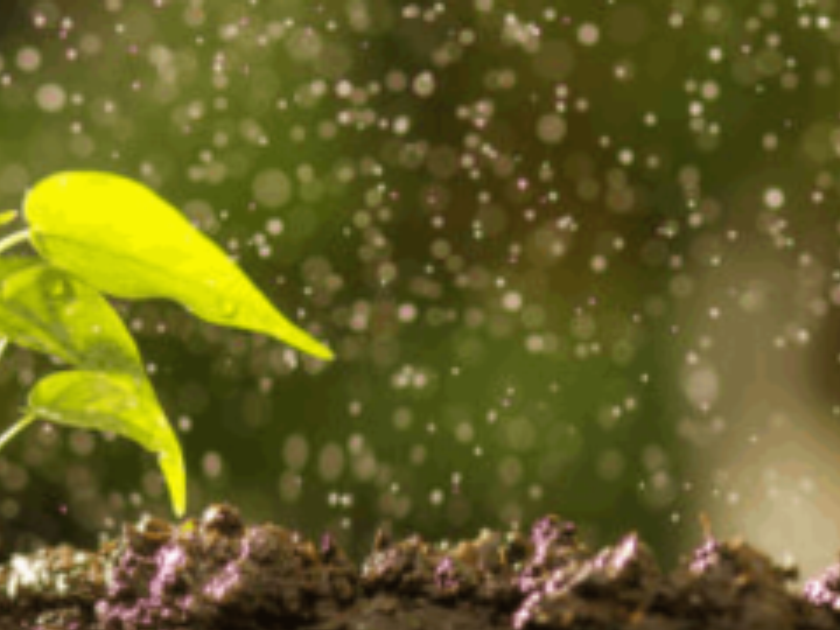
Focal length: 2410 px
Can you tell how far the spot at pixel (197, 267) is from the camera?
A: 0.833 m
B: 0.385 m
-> B
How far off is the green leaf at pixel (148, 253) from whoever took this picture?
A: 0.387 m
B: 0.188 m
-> A
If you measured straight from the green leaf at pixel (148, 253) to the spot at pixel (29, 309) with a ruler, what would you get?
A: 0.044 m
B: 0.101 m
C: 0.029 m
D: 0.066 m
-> C
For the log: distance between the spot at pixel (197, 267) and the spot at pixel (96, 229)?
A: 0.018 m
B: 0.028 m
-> A
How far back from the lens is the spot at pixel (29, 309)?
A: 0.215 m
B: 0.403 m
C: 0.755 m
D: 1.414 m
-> B
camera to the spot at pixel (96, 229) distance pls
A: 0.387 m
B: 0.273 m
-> A
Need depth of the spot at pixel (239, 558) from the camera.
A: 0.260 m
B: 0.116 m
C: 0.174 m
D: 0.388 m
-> D
